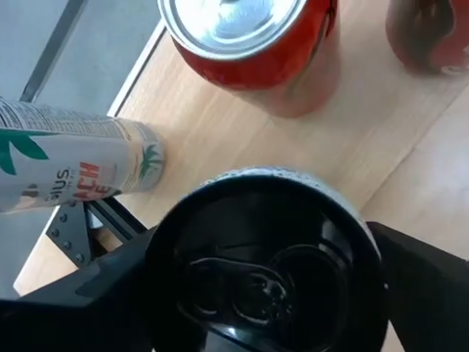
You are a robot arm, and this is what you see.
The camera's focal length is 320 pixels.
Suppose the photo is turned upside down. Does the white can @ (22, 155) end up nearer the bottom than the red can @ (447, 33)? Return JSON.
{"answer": "no"}
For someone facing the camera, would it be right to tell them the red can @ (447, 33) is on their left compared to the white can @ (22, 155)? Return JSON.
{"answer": "yes"}
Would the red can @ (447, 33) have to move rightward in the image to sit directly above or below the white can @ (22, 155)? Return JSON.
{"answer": "no"}
